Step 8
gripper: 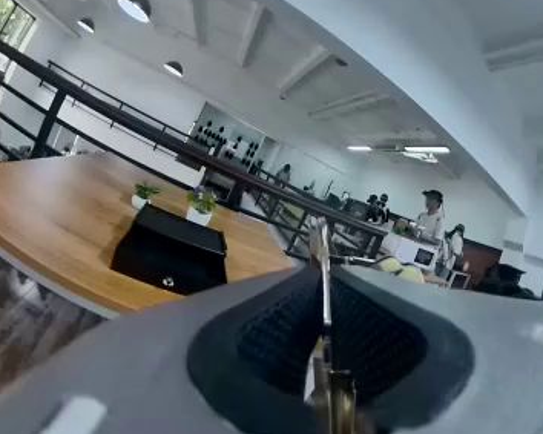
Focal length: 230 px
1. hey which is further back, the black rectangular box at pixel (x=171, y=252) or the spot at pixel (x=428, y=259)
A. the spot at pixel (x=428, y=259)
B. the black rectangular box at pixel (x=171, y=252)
A
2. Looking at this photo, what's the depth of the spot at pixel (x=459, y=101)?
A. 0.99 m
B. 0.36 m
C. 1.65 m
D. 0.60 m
C
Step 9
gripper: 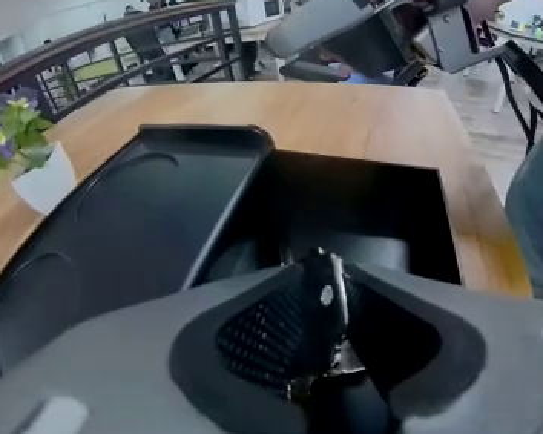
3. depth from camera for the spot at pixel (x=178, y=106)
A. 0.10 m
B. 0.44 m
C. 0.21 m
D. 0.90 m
B
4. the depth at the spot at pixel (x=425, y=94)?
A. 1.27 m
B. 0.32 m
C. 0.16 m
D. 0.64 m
B
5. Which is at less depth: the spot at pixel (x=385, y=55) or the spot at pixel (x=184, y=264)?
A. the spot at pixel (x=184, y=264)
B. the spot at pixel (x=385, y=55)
A
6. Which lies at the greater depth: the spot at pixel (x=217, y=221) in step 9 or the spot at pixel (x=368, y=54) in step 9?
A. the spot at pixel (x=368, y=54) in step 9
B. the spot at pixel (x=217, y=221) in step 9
A
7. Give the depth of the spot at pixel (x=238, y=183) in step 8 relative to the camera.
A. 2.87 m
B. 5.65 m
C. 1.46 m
C
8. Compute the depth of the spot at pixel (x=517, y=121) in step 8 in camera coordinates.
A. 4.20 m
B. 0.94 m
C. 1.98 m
C
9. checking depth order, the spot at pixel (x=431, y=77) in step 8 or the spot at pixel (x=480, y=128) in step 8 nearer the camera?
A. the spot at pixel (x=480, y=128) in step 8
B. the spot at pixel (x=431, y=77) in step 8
B
